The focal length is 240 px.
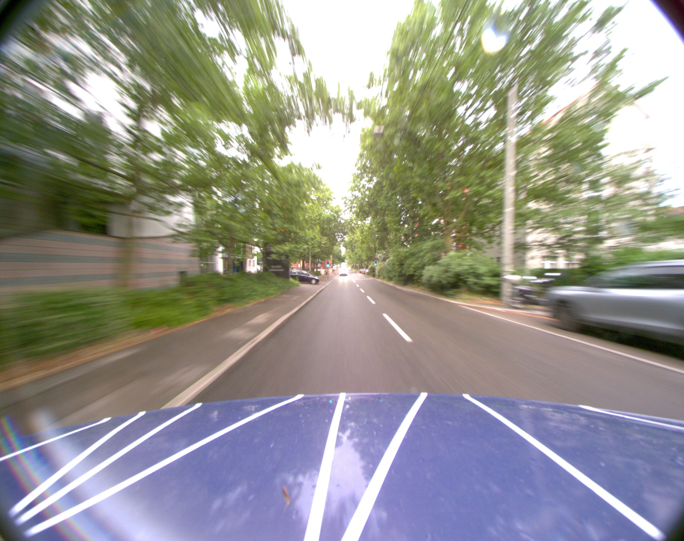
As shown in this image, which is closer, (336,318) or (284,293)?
(336,318)

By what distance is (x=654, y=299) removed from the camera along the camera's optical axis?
13.8 ft

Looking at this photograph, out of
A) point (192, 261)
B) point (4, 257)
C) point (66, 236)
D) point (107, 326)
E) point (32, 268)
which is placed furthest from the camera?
point (192, 261)

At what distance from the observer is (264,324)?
728 centimetres

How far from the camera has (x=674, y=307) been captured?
3.91 metres

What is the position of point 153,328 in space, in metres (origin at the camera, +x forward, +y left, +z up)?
(5.78, 4.57, -1.32)

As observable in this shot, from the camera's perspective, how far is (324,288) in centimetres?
2266

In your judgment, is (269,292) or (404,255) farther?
(404,255)

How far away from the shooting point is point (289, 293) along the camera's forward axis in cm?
1609

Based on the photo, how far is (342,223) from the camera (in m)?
35.5

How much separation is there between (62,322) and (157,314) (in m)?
2.68

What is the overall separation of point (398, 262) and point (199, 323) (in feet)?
51.6

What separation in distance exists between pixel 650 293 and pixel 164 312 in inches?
420

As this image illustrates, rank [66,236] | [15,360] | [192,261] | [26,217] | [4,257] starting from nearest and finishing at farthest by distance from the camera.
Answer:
[15,360], [4,257], [66,236], [26,217], [192,261]

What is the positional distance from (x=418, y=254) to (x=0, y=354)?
17.9 meters

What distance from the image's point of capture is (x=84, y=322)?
405 centimetres

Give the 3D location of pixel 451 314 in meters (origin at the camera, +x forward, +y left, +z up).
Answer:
(8.85, -3.98, -1.50)

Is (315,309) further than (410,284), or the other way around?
(410,284)

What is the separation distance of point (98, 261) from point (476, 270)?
16371 millimetres

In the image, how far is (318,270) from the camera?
5723 cm

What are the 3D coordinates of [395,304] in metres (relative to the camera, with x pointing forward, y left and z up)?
(11.24, -2.43, -1.48)

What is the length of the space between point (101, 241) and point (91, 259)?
37.0 inches

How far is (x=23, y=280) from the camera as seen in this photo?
759cm
